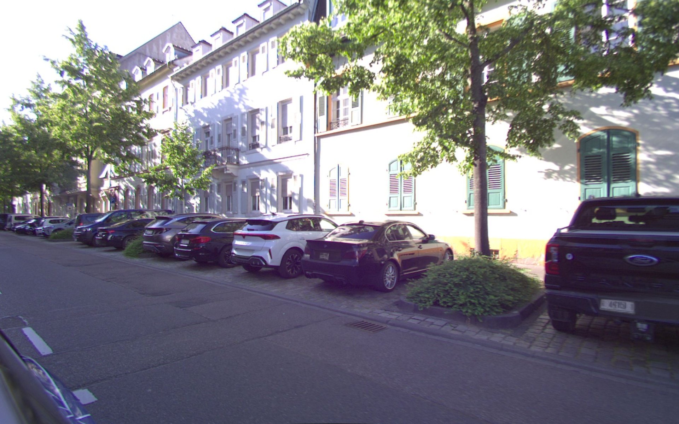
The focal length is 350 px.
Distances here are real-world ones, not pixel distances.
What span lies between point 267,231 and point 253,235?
435mm

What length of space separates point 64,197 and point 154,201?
90.6 feet

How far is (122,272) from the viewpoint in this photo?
31.6 ft

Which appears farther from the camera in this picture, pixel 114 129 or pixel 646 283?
pixel 114 129

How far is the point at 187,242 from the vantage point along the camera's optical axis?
1021 centimetres

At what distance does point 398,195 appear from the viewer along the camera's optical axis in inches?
536

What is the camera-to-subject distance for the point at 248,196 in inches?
793

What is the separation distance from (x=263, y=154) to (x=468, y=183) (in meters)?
11.3

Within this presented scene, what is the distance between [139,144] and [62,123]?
496 cm

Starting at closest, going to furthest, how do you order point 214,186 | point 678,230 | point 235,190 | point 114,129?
point 678,230, point 235,190, point 214,186, point 114,129

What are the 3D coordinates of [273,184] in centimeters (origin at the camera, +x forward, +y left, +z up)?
(1851, 318, 134)

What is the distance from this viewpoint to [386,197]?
13981 mm

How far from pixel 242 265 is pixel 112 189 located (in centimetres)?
3175

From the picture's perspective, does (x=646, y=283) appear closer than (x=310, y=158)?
Yes

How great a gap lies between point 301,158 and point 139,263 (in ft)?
27.6

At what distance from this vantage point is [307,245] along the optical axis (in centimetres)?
751

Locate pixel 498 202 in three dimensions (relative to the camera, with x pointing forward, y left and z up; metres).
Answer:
(11.26, -5.25, 0.27)

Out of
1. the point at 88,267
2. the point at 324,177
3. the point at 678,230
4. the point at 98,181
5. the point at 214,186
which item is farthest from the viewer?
the point at 98,181

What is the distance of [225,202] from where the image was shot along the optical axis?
2193cm

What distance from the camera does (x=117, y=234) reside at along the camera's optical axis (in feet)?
51.1

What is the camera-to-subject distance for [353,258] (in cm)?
673

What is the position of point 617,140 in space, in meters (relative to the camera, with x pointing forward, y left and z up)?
(9.30, -7.48, 1.82)

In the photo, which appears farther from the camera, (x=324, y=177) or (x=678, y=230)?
(x=324, y=177)
